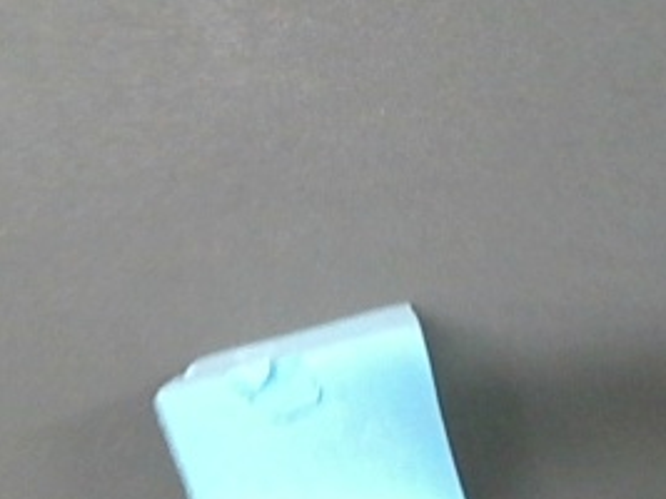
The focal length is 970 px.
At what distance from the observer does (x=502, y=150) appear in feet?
0.86

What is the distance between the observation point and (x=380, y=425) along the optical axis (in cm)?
20.9

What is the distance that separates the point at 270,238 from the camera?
0.868 feet

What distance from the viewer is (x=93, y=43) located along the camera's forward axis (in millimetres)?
265

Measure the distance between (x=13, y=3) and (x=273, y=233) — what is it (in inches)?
3.63

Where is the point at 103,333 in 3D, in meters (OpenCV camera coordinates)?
(-0.064, 0.023, 0.267)

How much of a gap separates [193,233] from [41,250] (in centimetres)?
4.3

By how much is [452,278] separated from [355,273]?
0.03 metres

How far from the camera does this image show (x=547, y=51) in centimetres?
26.0

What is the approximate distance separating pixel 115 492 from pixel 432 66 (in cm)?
14.6

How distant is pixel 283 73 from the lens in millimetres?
264

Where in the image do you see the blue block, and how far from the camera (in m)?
(323,467), 0.210 m

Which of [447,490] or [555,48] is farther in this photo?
[555,48]

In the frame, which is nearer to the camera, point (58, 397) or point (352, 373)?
point (352, 373)

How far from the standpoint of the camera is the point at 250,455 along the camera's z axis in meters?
0.21

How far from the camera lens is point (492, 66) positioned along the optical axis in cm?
26.1

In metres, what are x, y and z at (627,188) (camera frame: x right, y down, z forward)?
(0.078, -0.016, 0.260)
